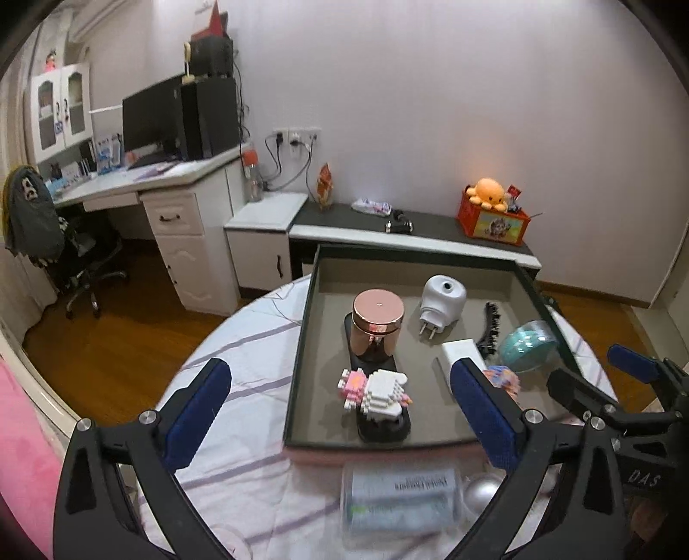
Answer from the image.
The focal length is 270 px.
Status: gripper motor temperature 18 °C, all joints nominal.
### Tell me the distance from the viewpoint to the black hair clip located at (x=490, y=329).
10.8 inches, roughly.

### Taking 13 inches as the threshold, is the teal round case located at (x=527, y=346) beyond it from the camera? Return a boolean.
False

### How far is the white plug adapter located at (x=441, y=301) to the black hair clip located at (x=490, y=329)?
3.1 inches

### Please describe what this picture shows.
The picture shows a room in which gripper jaws are positioned near a dark-rimmed tray of small objects on a covered table, with a desk and a computer monitor in the background.

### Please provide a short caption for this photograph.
Tray of small items on a table

### i need the depth for the rose-gold jar located at (x=377, y=329)
That's 8.5 inches.

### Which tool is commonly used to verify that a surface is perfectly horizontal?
A spirit level

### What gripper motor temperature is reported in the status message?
The reported gripper motor temperature is 18 °C.

